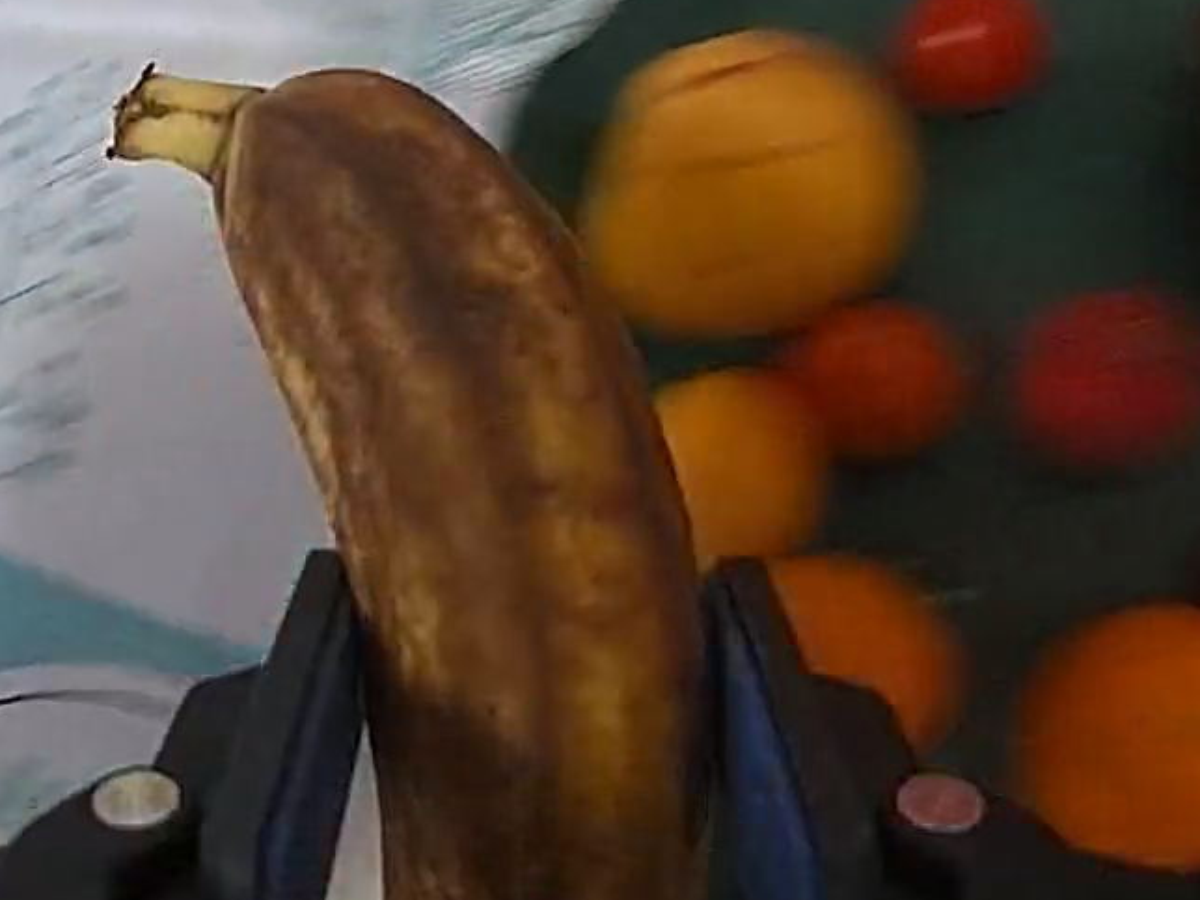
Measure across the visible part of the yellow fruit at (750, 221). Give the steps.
Real size ≈ 5.2 cm
Edge pixels: (750, 32), (750, 334)
Size in pixels = 334 − 32 = 302 px
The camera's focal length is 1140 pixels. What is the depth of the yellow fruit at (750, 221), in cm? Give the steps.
Distance from the camera = focal length × real size / size in pixels = 1140 × 5.2 / 302 = 19.6 cm
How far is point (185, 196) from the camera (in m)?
0.272
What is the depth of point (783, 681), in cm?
9.7
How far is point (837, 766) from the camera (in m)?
0.085
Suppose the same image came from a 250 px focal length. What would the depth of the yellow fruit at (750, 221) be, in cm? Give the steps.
Distance from the camera = focal length × real size / size in pixels = 250 × 5.2 / 302 = 4.3 cm
